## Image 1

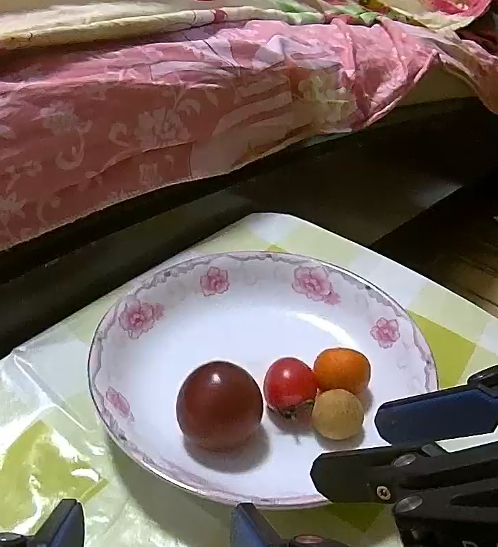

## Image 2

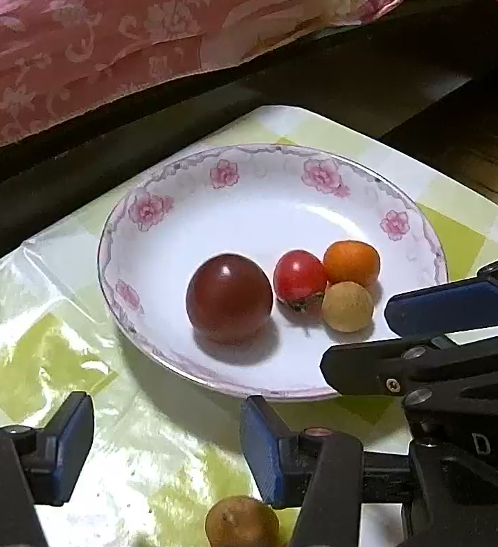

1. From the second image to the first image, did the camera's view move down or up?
up
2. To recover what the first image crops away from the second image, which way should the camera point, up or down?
down
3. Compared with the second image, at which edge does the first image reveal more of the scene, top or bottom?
top
